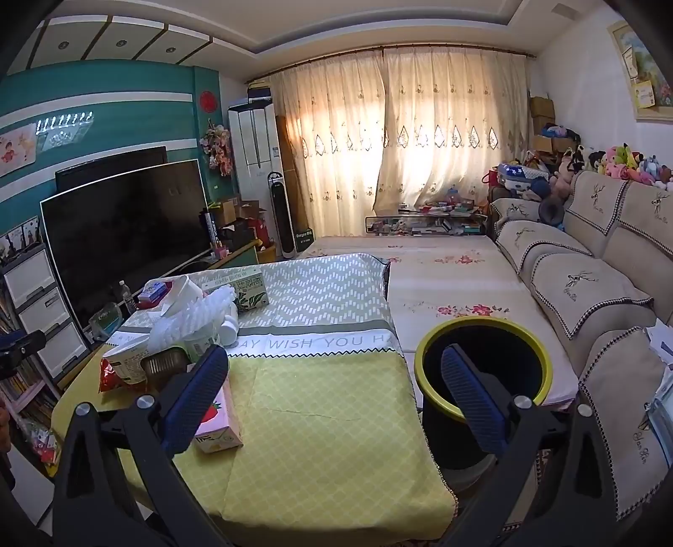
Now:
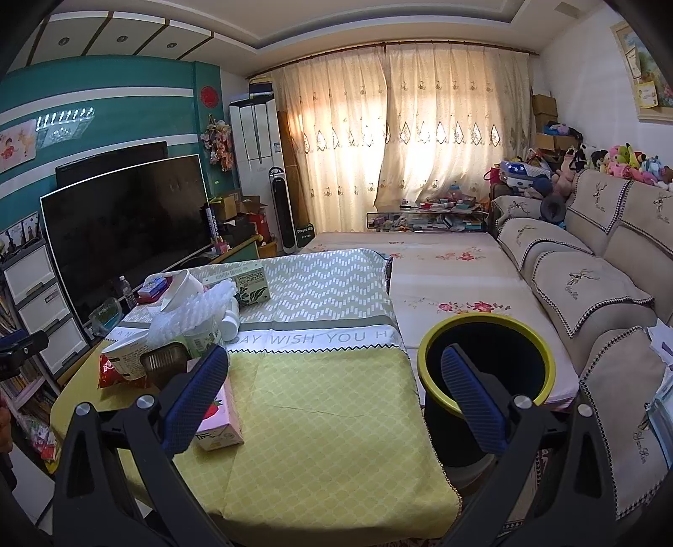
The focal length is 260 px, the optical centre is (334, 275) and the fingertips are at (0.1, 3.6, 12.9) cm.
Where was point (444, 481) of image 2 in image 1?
[440, 483]
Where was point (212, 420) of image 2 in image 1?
[211, 423]
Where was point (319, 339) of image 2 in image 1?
[316, 344]
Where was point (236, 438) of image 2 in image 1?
[235, 441]
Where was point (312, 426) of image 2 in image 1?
[310, 430]
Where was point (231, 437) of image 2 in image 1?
[230, 440]
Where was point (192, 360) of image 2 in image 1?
[192, 364]
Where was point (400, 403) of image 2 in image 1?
[396, 406]
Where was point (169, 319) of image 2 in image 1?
[170, 324]
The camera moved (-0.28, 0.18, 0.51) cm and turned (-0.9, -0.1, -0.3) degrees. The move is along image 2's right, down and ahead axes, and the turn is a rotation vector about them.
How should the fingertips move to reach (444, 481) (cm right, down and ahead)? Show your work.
Same point in image 1: (440, 483)
Lens distortion: too large to triangulate
Estimated depth ≈ 16.4 cm
Right of the camera ≈ 10.1 cm
Down from the camera ≈ 18.9 cm
From the fingertips = (right, down, depth) − fingertips = (10.1, 18.9, 16.4) − (0.1, 3.6, 12.9) = (10.0, 15.3, 3.5) cm
Is that point where the fingertips would close? no
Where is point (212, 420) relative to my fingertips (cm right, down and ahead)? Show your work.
Same point in image 1: (211, 423)
Lens distortion: too large to triangulate
Estimated depth ≈ 20.0 cm
Right of the camera ≈ -11.7 cm
Down from the camera ≈ 13.9 cm
From the fingertips = (right, down, depth) − fingertips = (-11.7, 13.9, 20.0) − (0.1, 3.6, 12.9) = (-11.8, 10.3, 7.1) cm
Is that point where the fingertips would close? no
